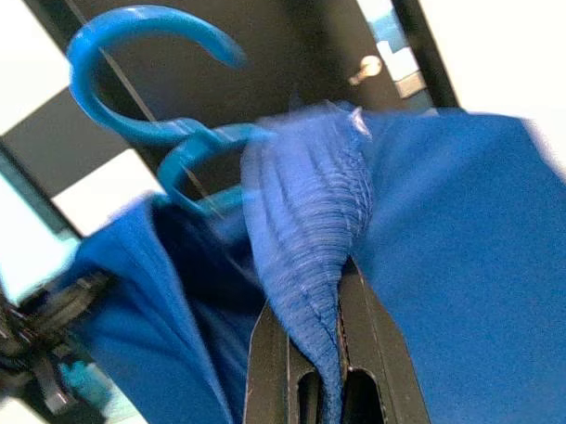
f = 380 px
Work out how far the ribbed collar at pixel 313,219 is from the camera's viewpoint. [mm] Roughly is fine.
=> About 85 mm
Tell me if pixel 379,308 is beyond 100 mm from the camera. (yes/no)
=> No
please estimate depth for pixel 72,302
[mm] Roughly is fine.
=> About 231 mm
Given 40 mm, is pixel 275,386 nearer the camera than that? (yes/no)
=> No
Measure the straight-line distance from pixel 368,287 to the ribbed collar at pixel 313,219. [mm] Roughly is fine.
=> About 19 mm
please estimate depth for pixel 361,199
[mm] Roughly is fine.
=> About 94 mm
Estimate the distance from the camera to pixel 368,287. [mm] Roughly is fine.
=> About 80 mm
